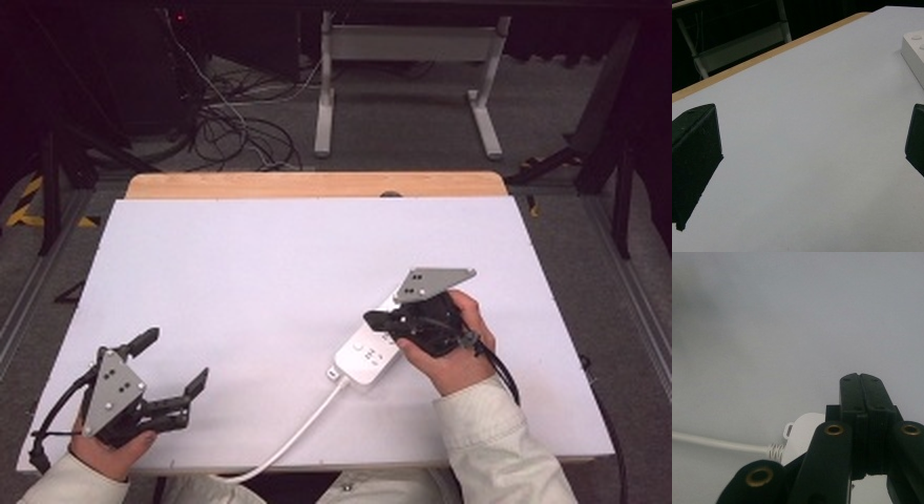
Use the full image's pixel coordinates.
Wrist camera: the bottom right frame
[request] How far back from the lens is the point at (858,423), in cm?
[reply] About 7.0 cm from the camera.
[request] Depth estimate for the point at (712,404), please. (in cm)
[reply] Looks like 24.2 cm.
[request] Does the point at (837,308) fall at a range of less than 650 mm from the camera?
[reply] Yes
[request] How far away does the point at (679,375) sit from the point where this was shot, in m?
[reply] Close to 0.268 m.
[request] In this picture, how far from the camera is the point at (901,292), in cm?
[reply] The point at (901,292) sits about 31.7 cm away.
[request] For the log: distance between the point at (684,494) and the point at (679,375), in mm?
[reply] Around 124 mm.
